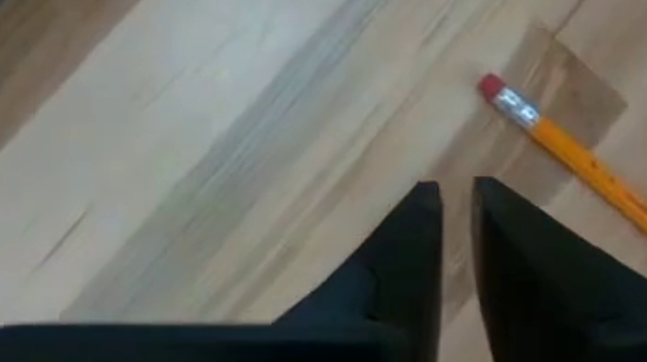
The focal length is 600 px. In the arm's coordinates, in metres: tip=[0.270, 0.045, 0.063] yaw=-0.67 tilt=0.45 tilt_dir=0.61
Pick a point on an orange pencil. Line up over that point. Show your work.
Orange pencil: pixel (558, 142)
Where the gripper would land: (399, 184)
Error right in the picture ≈ 0.048 m
Error up in the picture ≈ 0.013 m
Picture right, in the arm's axes = (cos(yaw), sin(yaw)) = (cos(-0.67), sin(-0.67)) = (0.784, -0.621)
Picture up, in the arm's axes = (-sin(yaw), cos(yaw)) = (0.621, 0.784)
Move = error right × picture right + error up × picture up = 0.048 × (0.784, -0.621) + 0.013 × (0.621, 0.784) = (0.046, -0.020) m
New position = tip + move = (0.270, 0.045) + (0.046, -0.020) = (0.316, 0.025) m
Length of the move = √(0.046² + (-0.020)²) = 0.050 m
Already lined up (within 0.02 m)? 0.050 ≥ 0.02, so no
